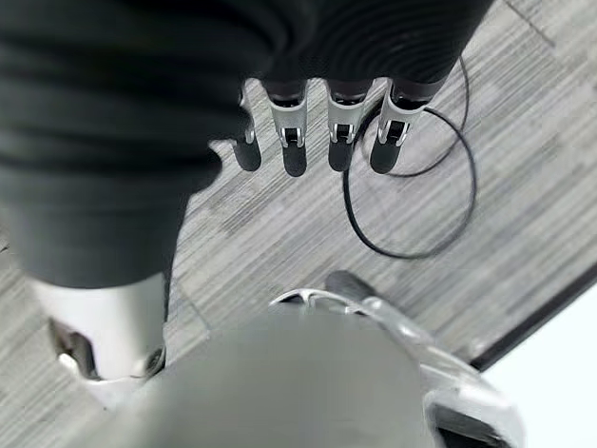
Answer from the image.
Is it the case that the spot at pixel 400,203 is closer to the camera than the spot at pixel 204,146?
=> no
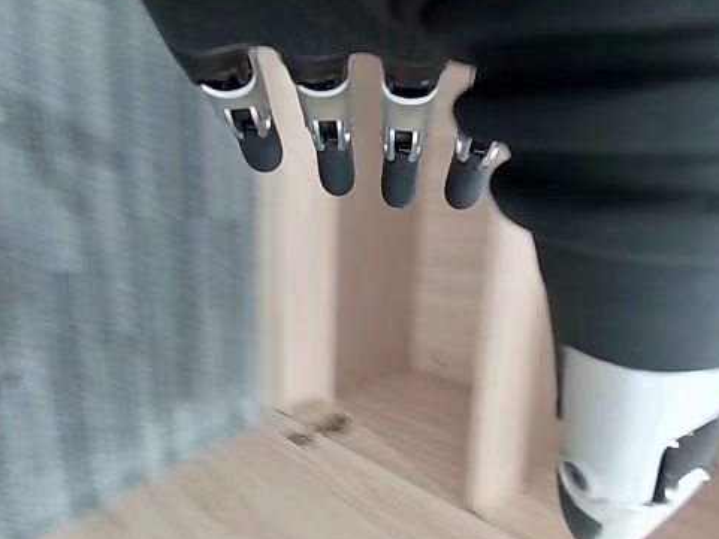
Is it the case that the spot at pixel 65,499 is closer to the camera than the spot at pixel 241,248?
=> yes
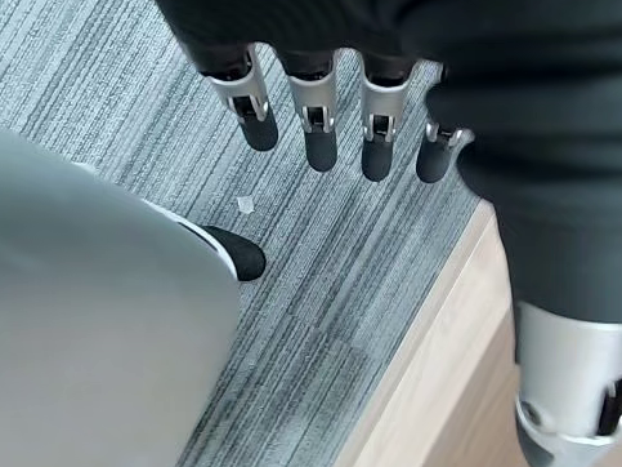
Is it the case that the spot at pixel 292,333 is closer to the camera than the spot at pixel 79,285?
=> no
